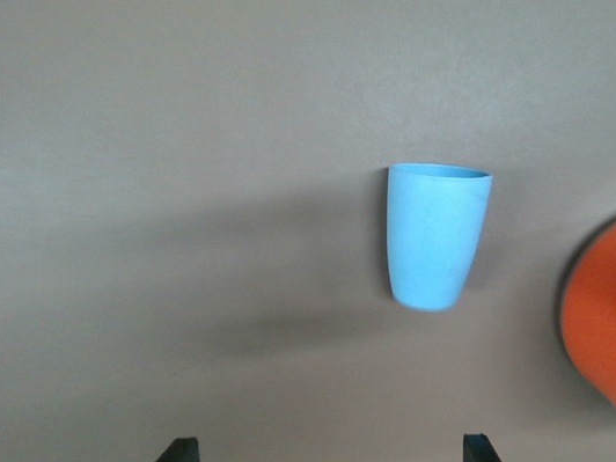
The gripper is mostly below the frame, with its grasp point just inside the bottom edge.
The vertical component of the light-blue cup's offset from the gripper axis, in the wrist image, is 9 cm up.
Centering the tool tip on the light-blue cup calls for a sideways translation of 6 cm right.
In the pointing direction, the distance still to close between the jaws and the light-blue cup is 14 cm.
